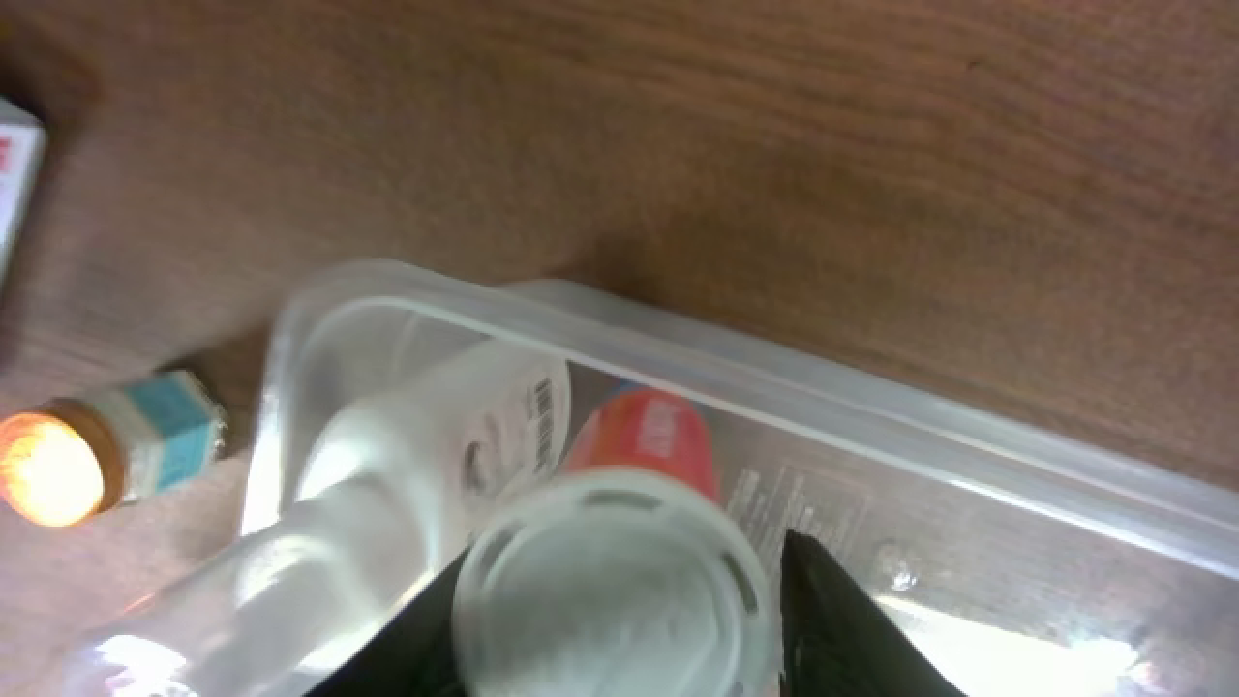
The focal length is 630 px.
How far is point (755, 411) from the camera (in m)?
0.20
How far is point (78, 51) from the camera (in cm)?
22.0
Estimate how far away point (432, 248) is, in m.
0.21
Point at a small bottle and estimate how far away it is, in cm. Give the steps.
Location: (105, 446)
Endpoints: (90, 393), (130, 502)
Apparent size = √((130 − 90)² + (502 − 393)²) = 116 px
Actual size ≈ 3.8 cm
Depth = focal length × actual size ÷ apparent size = 630 × 3.8 ÷ 116 = 20.6 cm
